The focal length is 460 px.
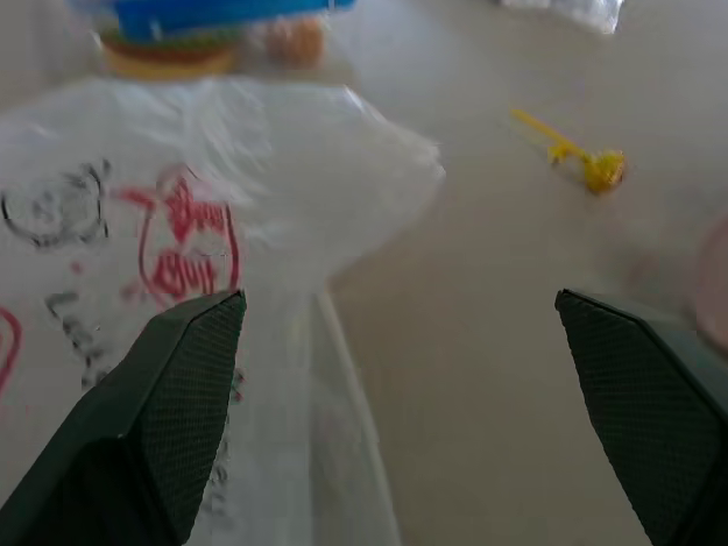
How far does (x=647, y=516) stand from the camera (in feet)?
0.23

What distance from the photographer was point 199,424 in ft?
0.24

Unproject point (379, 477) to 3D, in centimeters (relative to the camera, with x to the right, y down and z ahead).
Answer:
(0.6, 7.8, 17.4)

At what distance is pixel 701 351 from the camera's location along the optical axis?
0.224 ft

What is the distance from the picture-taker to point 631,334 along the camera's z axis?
0.251 feet

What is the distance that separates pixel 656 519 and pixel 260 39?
37.5 cm

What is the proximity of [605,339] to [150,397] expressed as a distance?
3.04 inches

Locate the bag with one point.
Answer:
(223,205)

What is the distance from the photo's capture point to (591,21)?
0.46m

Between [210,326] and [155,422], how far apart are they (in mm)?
25

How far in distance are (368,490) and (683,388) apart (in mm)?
133

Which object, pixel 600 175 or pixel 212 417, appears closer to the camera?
pixel 212 417

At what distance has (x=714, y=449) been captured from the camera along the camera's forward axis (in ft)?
0.20

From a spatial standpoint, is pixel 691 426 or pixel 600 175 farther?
pixel 600 175

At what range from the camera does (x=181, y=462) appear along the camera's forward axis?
0.221ft

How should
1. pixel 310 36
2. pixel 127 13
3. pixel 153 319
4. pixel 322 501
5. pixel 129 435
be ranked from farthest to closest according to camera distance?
pixel 310 36, pixel 127 13, pixel 322 501, pixel 153 319, pixel 129 435

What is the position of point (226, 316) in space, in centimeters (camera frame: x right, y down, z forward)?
(-2.8, 0.9, 9.3)

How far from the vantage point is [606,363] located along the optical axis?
0.09 meters
